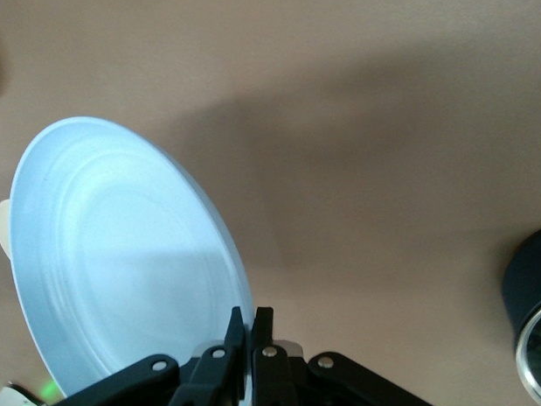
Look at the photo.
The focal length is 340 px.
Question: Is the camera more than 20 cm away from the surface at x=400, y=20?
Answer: Yes.

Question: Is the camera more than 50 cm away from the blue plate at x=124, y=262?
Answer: No.

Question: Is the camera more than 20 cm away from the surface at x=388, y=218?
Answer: Yes.

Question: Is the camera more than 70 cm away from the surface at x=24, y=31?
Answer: No.

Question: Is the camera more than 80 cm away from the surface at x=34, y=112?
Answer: No.

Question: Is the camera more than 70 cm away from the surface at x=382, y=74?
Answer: No.

